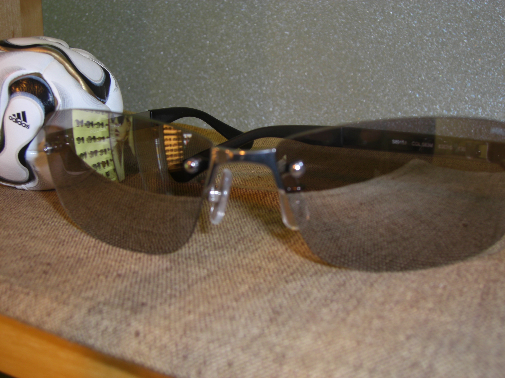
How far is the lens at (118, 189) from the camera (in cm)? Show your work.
Edges: (44, 145), (212, 145)
Real span ≈ 4.7 cm
Apparent span = 212 - 44 = 168 px
Focal length ≈ 550 px
Depth = focal length · real span / apparent span = 550 · 4.7 / 168 = 15.4 cm
